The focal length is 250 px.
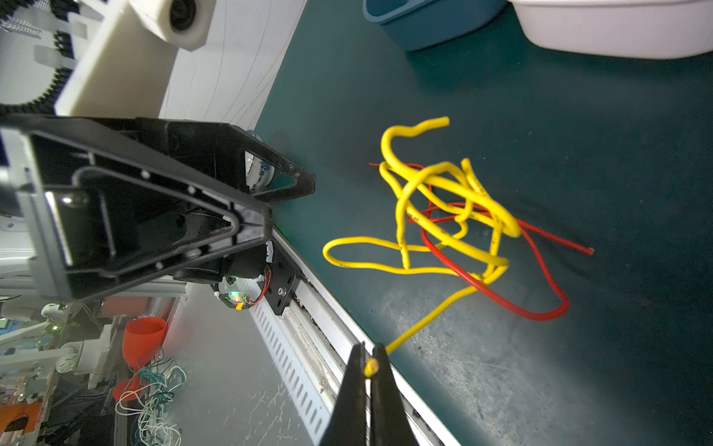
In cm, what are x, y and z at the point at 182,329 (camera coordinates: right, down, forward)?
(-44.6, 25.7, 59.8)

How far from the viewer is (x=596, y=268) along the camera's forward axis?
16.2cm

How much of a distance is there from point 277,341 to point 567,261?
0.349 m

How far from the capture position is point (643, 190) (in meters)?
0.156

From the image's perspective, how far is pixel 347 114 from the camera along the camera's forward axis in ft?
1.238

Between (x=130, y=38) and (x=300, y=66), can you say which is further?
(x=300, y=66)

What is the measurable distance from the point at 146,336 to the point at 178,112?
52.9cm

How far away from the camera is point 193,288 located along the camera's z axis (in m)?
0.617

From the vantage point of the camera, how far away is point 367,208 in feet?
1.000

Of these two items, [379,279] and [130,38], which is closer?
[130,38]

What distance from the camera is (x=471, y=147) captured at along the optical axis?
0.237 m

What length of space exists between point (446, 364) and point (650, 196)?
17.6 centimetres

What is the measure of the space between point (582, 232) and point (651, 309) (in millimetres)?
51

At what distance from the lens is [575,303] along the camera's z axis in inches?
6.49

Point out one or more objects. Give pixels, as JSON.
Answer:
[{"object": "yellow cable", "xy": [443, 216]}]

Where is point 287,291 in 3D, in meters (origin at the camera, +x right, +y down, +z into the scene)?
(-0.115, 0.102, 0.355)

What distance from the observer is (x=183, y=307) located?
62.7 cm
